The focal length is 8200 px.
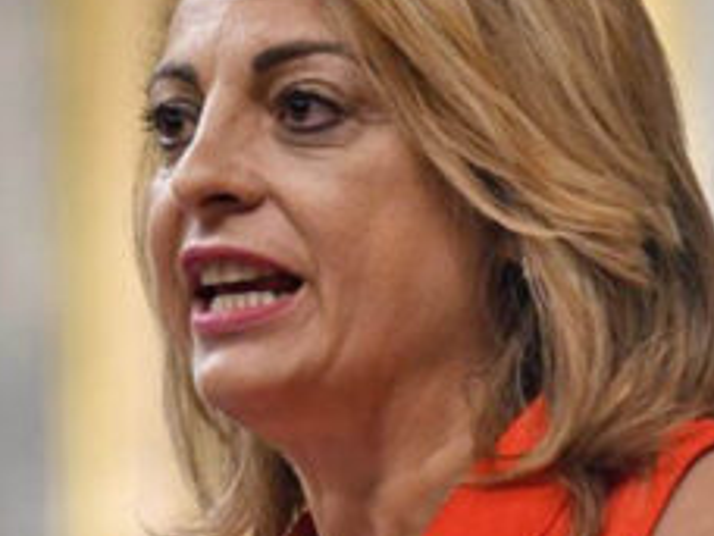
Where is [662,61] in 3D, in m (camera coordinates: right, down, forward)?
(0.17, -0.12, 4.57)

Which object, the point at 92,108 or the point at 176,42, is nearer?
the point at 176,42

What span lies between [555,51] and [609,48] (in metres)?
0.04

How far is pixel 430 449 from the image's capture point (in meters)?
4.71

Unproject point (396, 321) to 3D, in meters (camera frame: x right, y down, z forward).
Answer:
(0.02, 0.03, 4.61)

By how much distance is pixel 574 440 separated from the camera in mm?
4391

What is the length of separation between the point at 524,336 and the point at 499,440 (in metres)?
0.08

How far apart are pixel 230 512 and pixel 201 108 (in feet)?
1.66

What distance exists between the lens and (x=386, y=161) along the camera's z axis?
4.55 metres

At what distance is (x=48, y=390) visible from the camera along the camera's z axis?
15.6m

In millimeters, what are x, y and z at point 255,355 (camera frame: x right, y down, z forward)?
(-57, 49, 4625)

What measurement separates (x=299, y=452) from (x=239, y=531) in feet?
1.29

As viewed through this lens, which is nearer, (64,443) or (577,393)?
(577,393)

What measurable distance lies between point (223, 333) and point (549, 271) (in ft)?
0.86

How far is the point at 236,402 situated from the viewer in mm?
4660

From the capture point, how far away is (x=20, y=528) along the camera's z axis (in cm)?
1551

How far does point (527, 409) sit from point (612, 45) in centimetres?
23

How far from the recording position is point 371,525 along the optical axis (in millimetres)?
4826

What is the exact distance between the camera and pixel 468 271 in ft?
15.2

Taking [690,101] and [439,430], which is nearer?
[439,430]

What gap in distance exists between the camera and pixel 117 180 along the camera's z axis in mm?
15595
